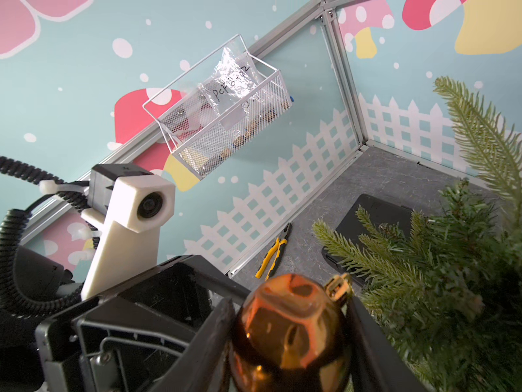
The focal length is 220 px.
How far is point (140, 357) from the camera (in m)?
0.13
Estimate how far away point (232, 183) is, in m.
0.65
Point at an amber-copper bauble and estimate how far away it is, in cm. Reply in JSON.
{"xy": [289, 347], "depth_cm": 6.6}
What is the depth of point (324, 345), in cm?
6.7
